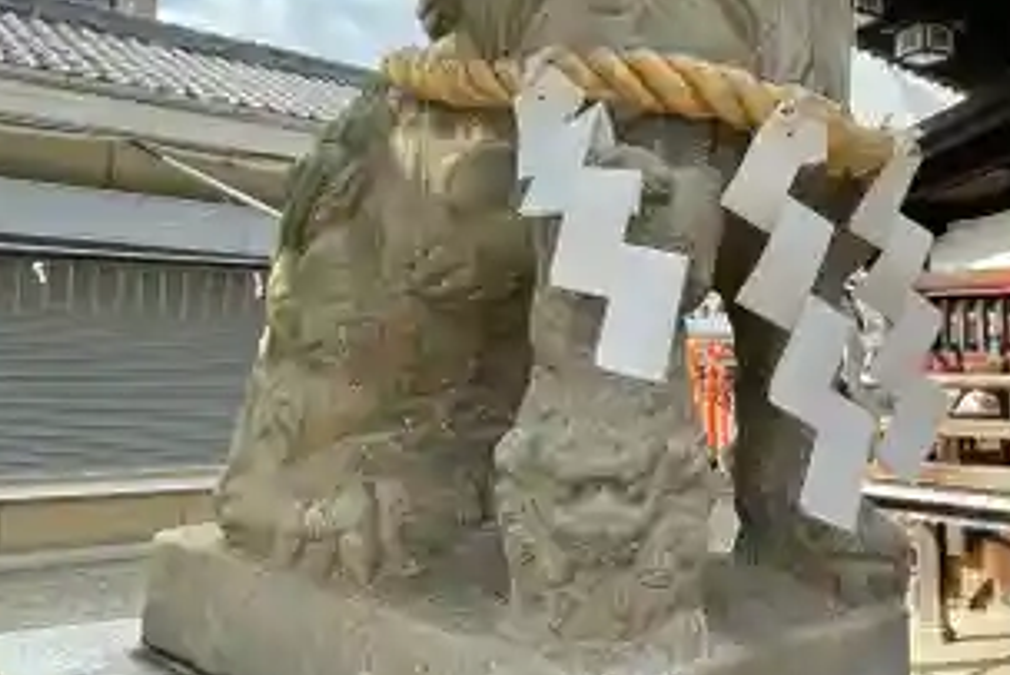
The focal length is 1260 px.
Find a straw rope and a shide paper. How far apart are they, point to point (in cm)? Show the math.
Straw rope: at (642, 91), depth ≈ 102.0 cm
Shide paper: at (596, 227), depth ≈ 97.0 cm
Gap across the image ≈ 11.6 cm
Depth gap = 102.0 − 97.0 = 5.0 cm
Total distance = √(gap across the image² + depth gap²) = √(11.6² + 5.0²) = 12.6 cm
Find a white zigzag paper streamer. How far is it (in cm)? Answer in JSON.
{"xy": [835, 327], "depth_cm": 104.3}
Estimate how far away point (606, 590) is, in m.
0.956
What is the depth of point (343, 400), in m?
1.277
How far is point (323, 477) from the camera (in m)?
1.268
